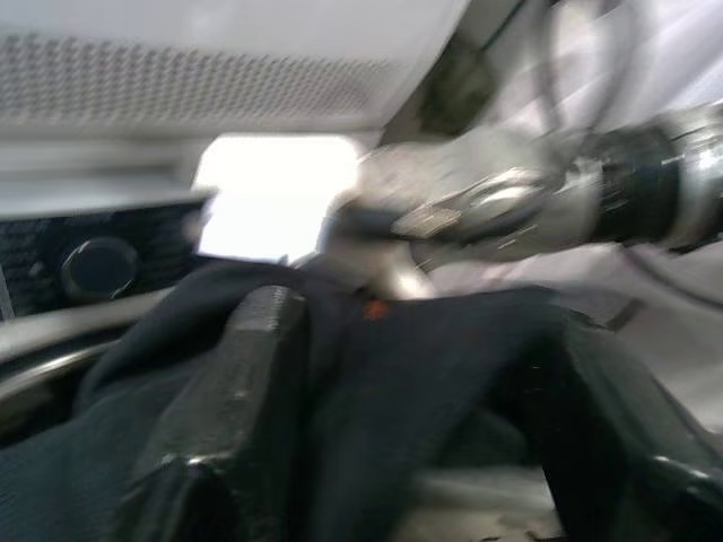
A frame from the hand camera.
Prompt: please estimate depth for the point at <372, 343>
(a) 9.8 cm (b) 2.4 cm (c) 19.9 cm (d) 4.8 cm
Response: (a)

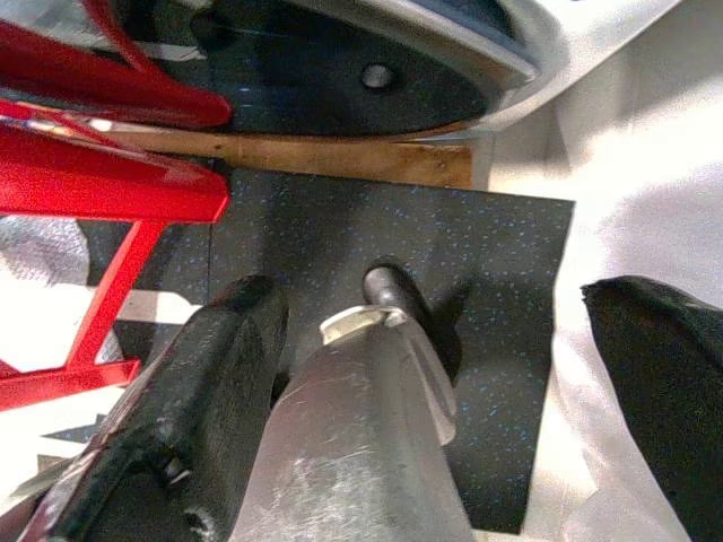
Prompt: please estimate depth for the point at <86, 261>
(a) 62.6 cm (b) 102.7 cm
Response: (a)

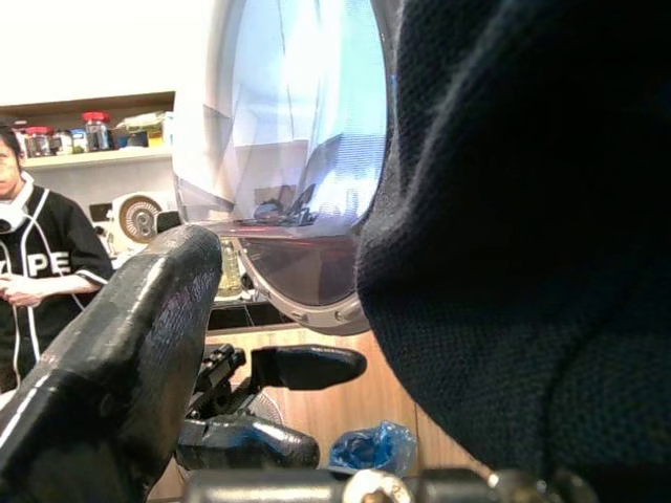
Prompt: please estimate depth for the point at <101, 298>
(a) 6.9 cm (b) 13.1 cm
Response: (a)

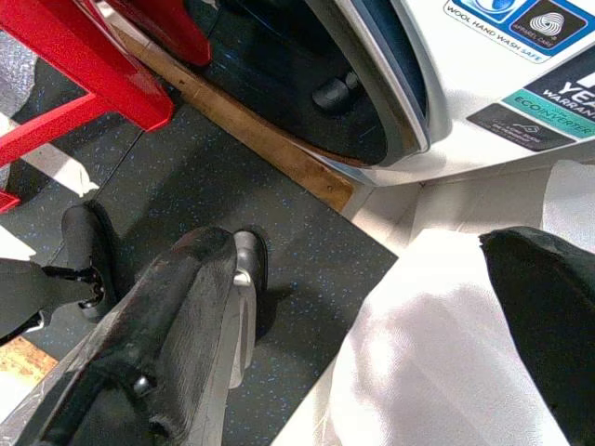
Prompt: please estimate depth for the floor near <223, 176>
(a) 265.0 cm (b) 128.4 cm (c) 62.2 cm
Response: (c)

